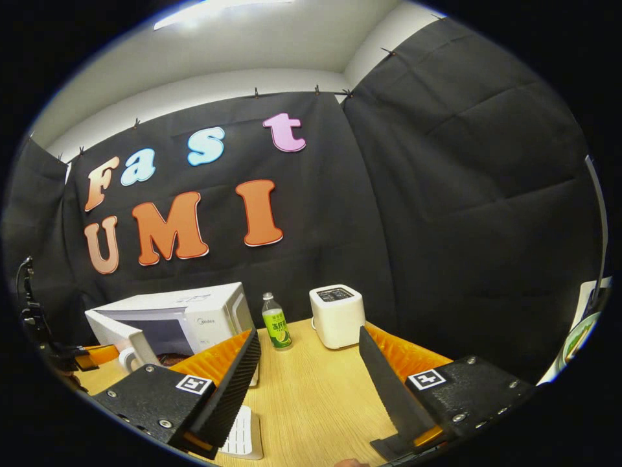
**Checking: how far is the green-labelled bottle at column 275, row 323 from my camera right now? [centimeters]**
About 52.3 centimeters

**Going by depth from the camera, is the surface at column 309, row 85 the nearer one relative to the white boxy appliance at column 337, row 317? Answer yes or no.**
No

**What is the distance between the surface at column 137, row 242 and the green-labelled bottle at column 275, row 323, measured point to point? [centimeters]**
About 74.2 centimeters

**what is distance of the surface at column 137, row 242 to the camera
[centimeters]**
About 69.2 centimeters

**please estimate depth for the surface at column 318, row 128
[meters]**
About 0.956 meters

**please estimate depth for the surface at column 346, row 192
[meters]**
About 0.928 meters

